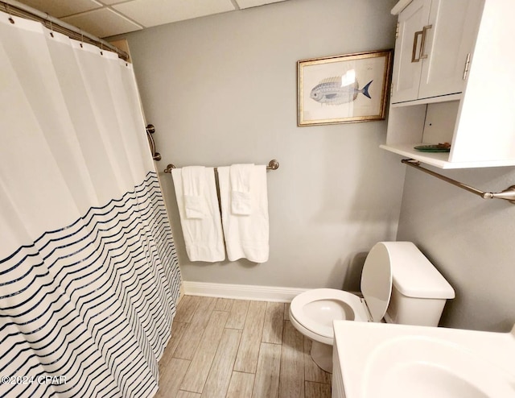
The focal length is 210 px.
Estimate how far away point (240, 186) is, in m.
1.417
